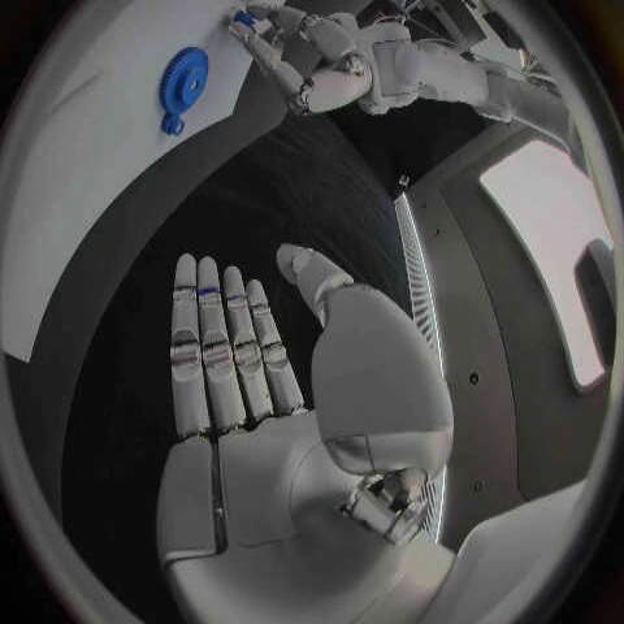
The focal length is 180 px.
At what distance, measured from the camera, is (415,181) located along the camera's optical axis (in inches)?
94.01

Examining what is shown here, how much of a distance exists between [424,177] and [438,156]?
0.390 metres

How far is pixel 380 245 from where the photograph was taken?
1.623 m

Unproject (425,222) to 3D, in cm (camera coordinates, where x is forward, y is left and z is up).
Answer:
(197.6, -163.8, 98.1)

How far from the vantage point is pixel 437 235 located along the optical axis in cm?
174.4

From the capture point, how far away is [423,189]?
2.178m

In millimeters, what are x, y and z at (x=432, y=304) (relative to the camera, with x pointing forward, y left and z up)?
(1567, -1316, 55)

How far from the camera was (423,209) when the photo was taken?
2082 millimetres

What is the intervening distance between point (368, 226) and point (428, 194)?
5.141ft

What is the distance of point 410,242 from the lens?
216.3 cm

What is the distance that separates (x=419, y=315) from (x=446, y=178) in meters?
1.759

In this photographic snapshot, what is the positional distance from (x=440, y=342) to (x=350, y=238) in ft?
3.756

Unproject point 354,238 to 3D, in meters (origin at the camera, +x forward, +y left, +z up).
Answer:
(1.249, -0.355, 0.441)

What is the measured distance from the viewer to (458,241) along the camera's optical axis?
4.759 feet

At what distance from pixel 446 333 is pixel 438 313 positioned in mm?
203

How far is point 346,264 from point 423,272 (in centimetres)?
136.6

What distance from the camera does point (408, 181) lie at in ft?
7.963

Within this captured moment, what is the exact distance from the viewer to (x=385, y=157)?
7.421 ft
